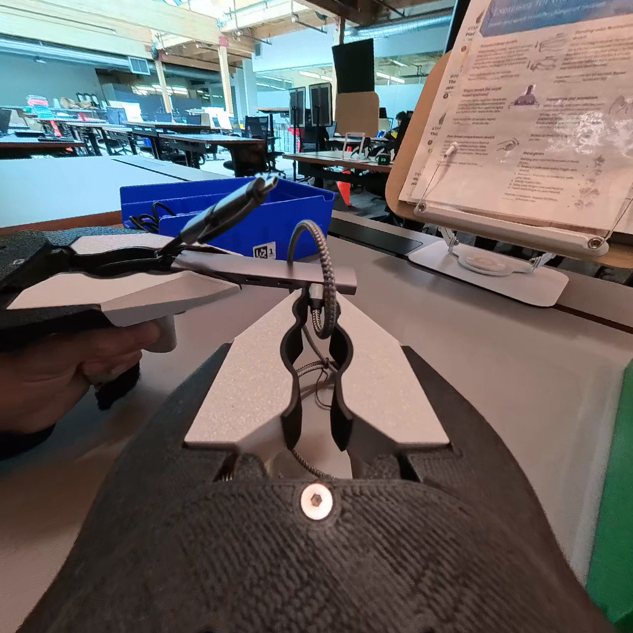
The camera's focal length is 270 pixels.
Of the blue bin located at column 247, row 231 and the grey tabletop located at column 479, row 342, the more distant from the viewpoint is the blue bin.
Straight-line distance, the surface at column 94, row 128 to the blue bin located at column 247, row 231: 588.5 cm.
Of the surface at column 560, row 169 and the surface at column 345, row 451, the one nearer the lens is the surface at column 345, row 451.
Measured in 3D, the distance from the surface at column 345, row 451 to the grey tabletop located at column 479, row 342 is 20.9 cm.
